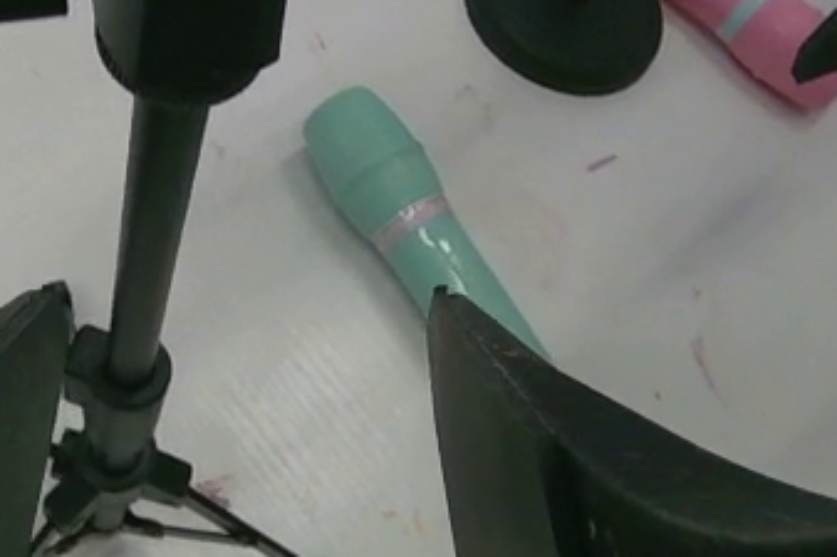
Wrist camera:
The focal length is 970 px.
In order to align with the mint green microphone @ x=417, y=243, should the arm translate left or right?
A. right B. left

A

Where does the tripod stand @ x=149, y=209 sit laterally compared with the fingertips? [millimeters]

Left: 15 millimeters

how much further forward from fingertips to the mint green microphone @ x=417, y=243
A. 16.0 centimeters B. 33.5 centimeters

A

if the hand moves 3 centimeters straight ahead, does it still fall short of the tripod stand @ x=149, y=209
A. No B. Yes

A

